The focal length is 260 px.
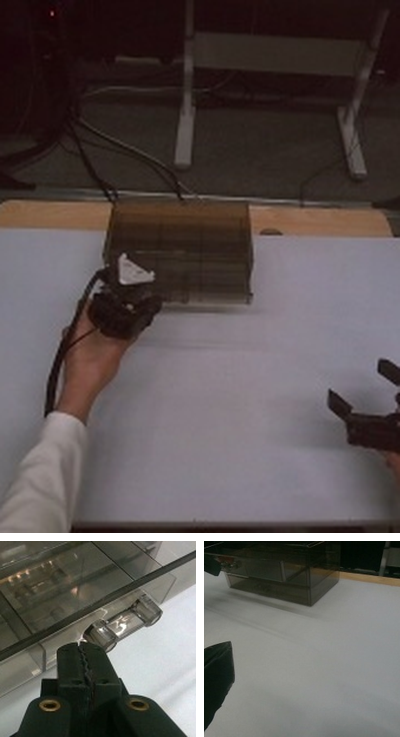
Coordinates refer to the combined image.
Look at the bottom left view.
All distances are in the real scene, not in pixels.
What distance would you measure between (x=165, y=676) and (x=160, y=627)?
0.04 metres

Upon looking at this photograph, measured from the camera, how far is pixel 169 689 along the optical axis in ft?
0.63

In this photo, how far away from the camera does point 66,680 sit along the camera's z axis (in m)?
0.08

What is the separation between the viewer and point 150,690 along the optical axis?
0.620ft

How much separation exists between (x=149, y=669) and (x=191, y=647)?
0.140ft

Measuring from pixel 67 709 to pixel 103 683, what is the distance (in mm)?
15

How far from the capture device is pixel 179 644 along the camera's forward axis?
0.712 feet

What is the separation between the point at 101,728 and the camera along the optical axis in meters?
0.08

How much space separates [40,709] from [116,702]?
2.2 cm

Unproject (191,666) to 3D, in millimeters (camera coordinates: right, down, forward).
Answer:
(70, 21, 207)

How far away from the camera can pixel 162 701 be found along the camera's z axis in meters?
0.19

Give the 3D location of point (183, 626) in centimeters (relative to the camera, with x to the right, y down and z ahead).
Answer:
(6.9, -1.0, 22.8)

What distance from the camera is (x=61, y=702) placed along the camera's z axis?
0.236 ft

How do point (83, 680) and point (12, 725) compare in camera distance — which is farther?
point (12, 725)

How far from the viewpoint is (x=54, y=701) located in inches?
2.85

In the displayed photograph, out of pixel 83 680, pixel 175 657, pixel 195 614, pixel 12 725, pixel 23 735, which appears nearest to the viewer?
pixel 23 735

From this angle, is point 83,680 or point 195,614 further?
point 195,614
